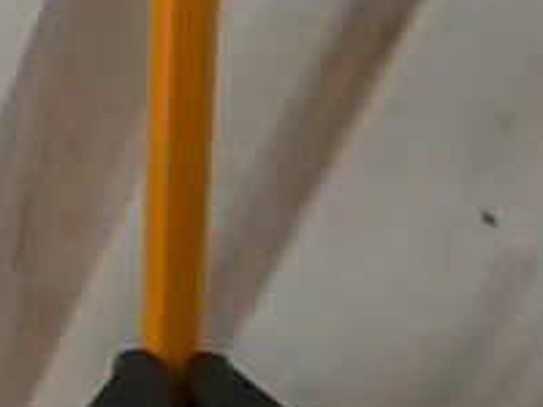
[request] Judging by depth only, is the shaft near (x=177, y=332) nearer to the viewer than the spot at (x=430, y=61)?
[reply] yes
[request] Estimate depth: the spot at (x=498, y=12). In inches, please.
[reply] The depth is 8.9 in.
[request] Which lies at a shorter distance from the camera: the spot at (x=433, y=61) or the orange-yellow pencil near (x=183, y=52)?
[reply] Looks like the orange-yellow pencil near (x=183, y=52).
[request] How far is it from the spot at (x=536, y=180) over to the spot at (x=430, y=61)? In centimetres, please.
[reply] ~4.0 cm
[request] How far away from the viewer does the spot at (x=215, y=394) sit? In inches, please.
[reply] Somewhere near 3.6 in.
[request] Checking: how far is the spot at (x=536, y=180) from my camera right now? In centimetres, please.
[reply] Approximately 23.4 cm.
